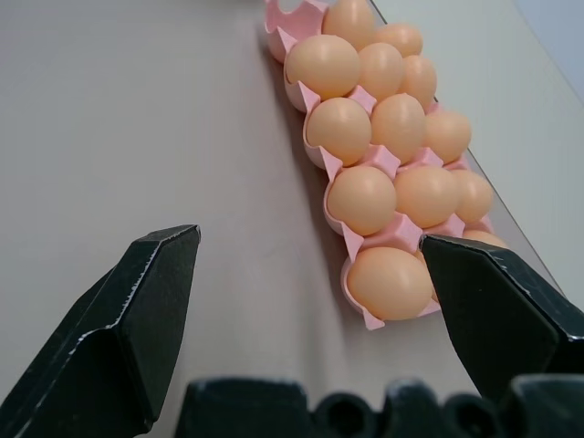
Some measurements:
how much further back is the spot at x=411, y=290 compared to the spot at x=393, y=391
13.2 cm behind.
what's the real distance the spot at x=383, y=280 to the spot at x=393, y=391
Estimated: 13.8 cm.
Assess if the spot at x=402, y=120 is at a larger distance from the camera than the spot at x=383, y=280. Reply YES or NO.
YES
Less than 40 cm between the lens and the spot at x=346, y=277? Reply YES or NO.
YES
I need to know if the spot at x=398, y=244 is closer than 32 cm to the camera. Reply YES or NO.
YES
Could you work out the distance between the spot at x=321, y=144 and the spot at x=411, y=290?
Somewhere around 9.5 cm.
What is the true 3D distance from the spot at x=346, y=277 to the spot at x=398, y=244?
Looks like 3.8 cm.
